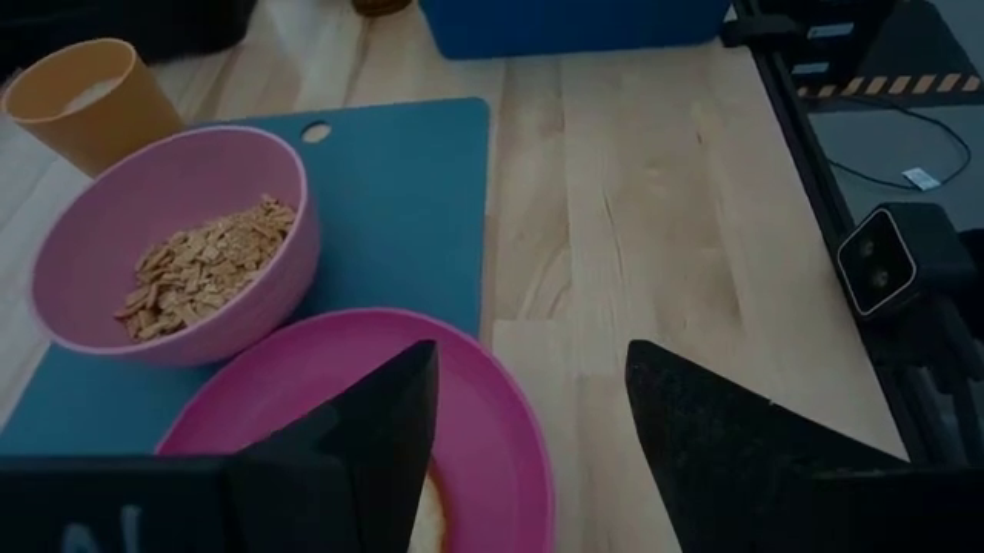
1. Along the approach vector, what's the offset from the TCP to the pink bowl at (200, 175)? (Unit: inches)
About 8.9in
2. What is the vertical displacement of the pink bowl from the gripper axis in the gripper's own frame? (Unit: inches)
Up 0.4in
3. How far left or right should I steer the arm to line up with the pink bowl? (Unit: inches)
Left 7.9in
